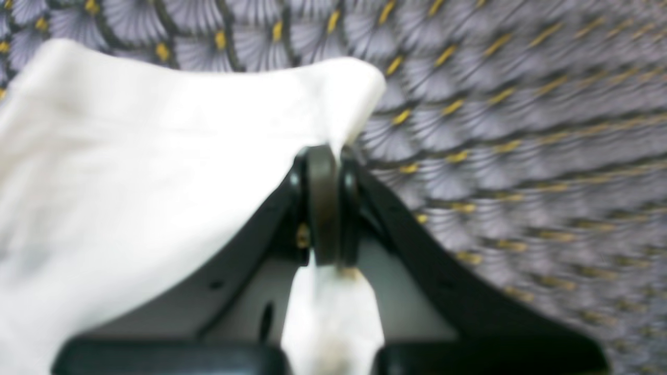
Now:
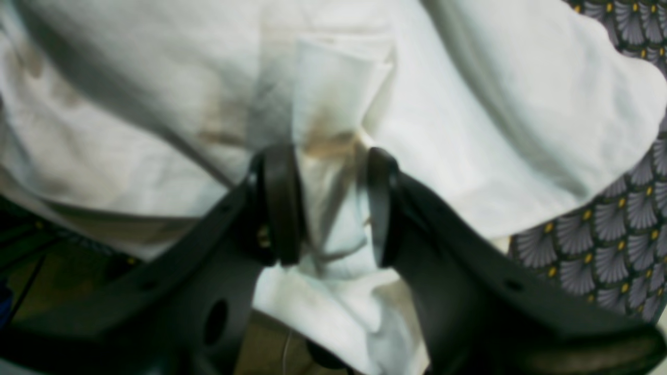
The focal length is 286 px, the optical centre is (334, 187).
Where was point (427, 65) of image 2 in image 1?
out of view
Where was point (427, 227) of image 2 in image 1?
on the gripper
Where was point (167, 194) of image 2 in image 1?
out of view
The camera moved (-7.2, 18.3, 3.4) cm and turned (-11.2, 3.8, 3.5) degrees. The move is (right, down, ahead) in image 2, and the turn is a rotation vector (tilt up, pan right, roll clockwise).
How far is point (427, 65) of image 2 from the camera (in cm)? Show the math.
In image 1: out of view, so can't triangulate
Depth by eye ~ 11.9 cm
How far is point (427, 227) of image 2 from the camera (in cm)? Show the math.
In image 1: it moves with the camera, so can't triangulate
Depth by eye ~ 7.3 cm
